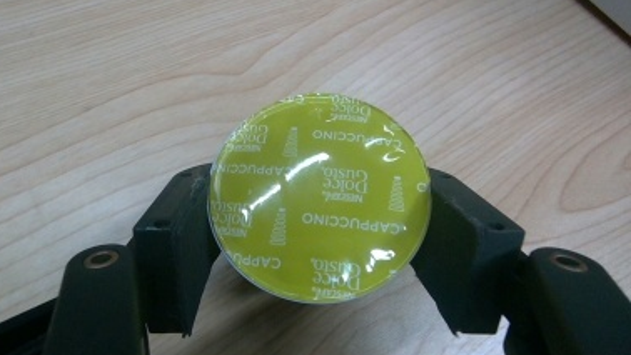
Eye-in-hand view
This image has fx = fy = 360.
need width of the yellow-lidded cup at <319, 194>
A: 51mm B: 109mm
A: 51mm
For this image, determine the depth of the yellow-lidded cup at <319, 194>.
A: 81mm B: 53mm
A: 81mm
